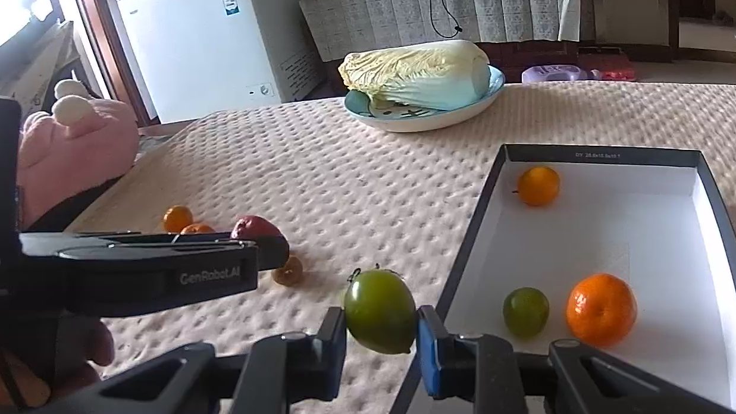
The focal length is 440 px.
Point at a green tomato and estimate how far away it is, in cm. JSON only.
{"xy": [380, 311], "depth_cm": 13.6}
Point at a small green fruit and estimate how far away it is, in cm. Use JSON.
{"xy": [525, 311], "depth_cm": 22.8}
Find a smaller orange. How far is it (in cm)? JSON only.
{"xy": [538, 185], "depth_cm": 32.3}
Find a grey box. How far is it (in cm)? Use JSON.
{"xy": [467, 244], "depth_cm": 26.7}
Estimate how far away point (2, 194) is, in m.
0.103
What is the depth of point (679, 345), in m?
0.199
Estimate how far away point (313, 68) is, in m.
2.162
